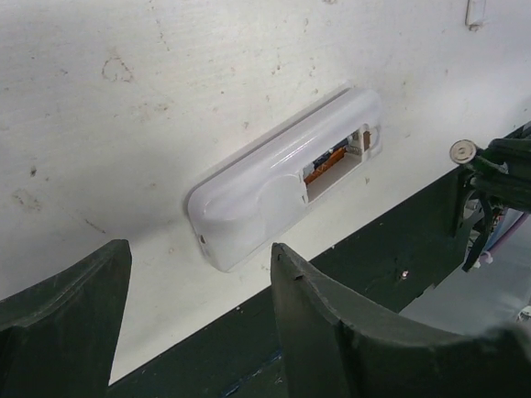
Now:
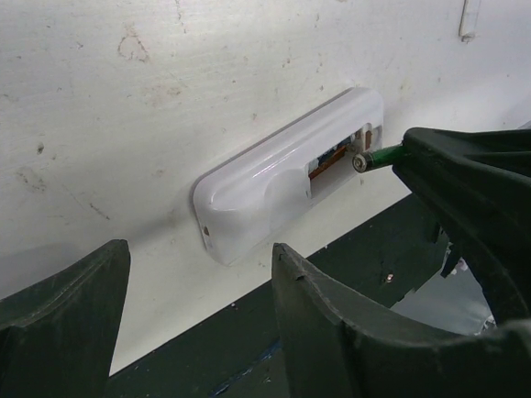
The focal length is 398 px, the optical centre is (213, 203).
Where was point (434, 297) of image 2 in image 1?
[457, 291]
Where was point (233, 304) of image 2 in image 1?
[238, 307]
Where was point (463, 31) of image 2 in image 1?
[470, 20]
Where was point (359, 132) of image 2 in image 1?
[357, 133]
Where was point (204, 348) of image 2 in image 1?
[211, 351]
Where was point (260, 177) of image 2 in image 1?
[253, 185]
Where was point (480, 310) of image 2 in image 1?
[512, 301]
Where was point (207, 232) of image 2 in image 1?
[203, 240]
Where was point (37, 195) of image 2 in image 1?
[33, 215]
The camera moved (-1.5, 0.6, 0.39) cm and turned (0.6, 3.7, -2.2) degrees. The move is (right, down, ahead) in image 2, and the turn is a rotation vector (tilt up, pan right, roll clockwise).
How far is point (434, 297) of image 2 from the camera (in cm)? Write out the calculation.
Match in image 1: (457, 291)
Lens distortion: small
Corrected for the turn = (457, 291) rotated by (-0.6, -3.7, 2.2) degrees = (420, 301)
Disparity in x = 420 - 434 = -14 px
Pixels from centre = 420 - 213 = 207 px
Depth = (focal length * move right - pixels from centre * move ahead) / disparity = (398 * (-1.5) - 207 * 0.39) / (-14) = (-597 - 80.73) / (-14) = -677.73 / (-14) = 48.4 cm
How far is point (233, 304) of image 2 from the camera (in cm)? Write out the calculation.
Match in image 1: (238, 307)
Lens distortion: small
Corrected for the turn = (238, 307) rotated by (-0.6, -3.7, 2.2) degrees = (208, 312)
Disparity in x = 208 - 233 = -25 px
Pixels from centre = 208 - 213 = -5 px
Depth = (focal length * move right - pixels from centre * move ahead) / disparity = (398 * (-1.5) - (-5) * 0.39) / (-25) = (-597 - (-1.95)) / (-25) = -595.05 / (-25) = 23.8 cm
